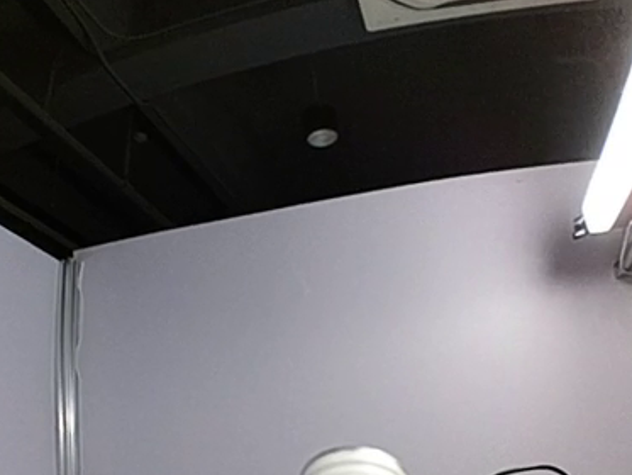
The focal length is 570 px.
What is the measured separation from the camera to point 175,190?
12.074 feet

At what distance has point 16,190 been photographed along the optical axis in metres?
3.126

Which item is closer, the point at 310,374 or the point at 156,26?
the point at 310,374

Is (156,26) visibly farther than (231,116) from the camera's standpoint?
No

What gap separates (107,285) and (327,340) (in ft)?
1.517

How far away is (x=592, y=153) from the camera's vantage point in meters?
3.082

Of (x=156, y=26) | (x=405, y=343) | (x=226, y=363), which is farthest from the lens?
(x=156, y=26)

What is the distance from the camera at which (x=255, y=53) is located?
255.0 cm

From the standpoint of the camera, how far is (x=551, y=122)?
120.80 inches

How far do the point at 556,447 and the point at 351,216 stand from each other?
19.97 inches

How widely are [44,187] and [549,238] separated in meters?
3.148

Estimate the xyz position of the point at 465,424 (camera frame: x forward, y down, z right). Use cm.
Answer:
(80.2, 27.8, 22.4)

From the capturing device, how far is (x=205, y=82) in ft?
9.351

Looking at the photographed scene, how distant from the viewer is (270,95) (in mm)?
2933

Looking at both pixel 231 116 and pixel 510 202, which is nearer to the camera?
pixel 510 202

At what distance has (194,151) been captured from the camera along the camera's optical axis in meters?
3.310

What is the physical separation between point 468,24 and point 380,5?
0.669m

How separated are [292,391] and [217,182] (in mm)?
2789

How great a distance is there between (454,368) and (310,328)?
244mm

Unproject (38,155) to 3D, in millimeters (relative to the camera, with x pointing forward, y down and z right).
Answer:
(3165, -535, -1667)

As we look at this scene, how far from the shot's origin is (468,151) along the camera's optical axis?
10.686ft

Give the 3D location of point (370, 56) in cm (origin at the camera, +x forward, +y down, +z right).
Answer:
(269.9, -88.5, 25.5)

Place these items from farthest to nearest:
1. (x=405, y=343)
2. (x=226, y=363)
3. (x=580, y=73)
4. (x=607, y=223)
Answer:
(x=580, y=73) > (x=226, y=363) > (x=405, y=343) > (x=607, y=223)
